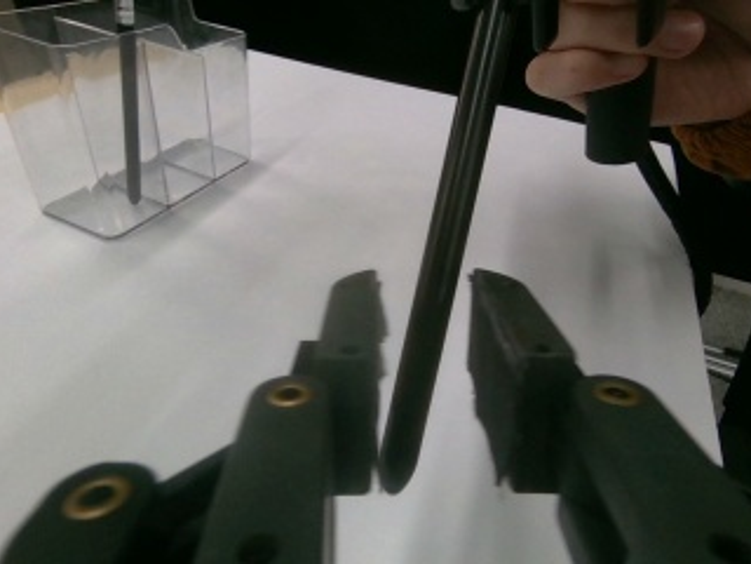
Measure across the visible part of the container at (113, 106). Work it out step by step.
True size: about 13.0 cm
Edges: (9, 131), (247, 100)
Size in the image = sqrt((247 - 9)^2 + (131 - 100)^2) = 240 px
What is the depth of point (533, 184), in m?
0.380
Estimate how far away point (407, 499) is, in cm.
17.8
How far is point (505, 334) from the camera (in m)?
0.084
